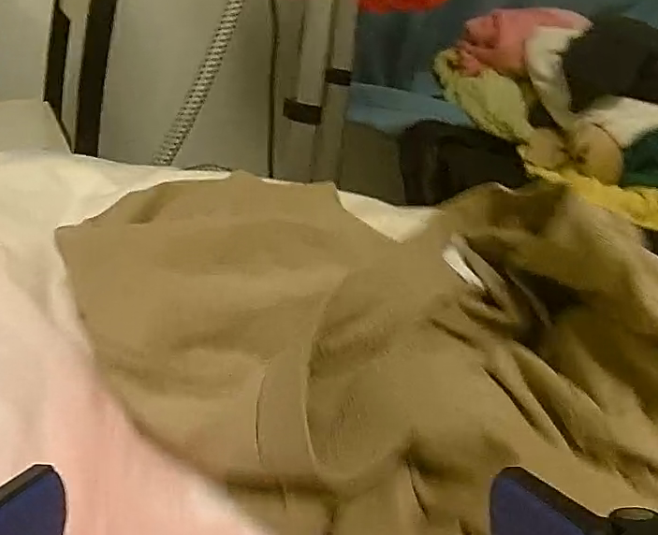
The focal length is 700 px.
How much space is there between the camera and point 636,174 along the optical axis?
98.3cm

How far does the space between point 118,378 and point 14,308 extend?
84 millimetres

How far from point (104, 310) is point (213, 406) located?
73 millimetres

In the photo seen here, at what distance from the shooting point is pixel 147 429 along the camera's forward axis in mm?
266

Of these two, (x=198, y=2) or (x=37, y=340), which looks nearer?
(x=37, y=340)

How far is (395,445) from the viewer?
22.1 cm

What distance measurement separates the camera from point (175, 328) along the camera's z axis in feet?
0.91

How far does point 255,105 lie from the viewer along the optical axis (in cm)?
145.2

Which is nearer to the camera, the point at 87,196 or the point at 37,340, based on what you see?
the point at 37,340

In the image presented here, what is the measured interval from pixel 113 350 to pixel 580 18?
1070 millimetres

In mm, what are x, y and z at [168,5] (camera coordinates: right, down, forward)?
(-337, -572, 1407)

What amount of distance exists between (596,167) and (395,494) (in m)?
0.89

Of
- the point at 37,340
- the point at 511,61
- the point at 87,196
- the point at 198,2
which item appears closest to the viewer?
the point at 37,340

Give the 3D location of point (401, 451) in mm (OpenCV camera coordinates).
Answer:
(24, 60, 222)

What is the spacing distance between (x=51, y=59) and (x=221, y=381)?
1122mm

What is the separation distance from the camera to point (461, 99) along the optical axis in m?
1.13

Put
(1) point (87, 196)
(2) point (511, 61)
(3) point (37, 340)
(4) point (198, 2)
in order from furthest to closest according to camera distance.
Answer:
(4) point (198, 2)
(2) point (511, 61)
(1) point (87, 196)
(3) point (37, 340)

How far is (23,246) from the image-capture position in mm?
357

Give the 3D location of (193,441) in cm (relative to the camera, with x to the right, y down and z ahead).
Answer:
(-5.1, 6.5, 25.3)

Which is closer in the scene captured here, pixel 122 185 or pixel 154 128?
pixel 122 185

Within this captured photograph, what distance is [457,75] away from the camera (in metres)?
1.19

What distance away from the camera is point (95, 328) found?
0.29m
